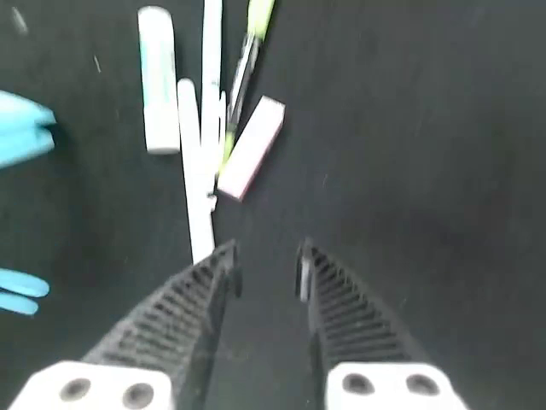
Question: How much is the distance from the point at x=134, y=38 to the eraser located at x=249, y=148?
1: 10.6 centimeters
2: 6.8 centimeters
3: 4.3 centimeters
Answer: 1

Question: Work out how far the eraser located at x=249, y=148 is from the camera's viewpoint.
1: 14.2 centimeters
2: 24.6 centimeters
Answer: 2

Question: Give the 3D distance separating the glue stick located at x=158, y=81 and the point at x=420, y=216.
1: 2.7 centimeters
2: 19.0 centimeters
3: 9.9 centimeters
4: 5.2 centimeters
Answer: 2

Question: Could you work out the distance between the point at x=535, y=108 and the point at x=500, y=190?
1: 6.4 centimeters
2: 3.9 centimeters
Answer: 1

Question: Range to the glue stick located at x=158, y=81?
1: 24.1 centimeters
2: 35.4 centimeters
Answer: 1

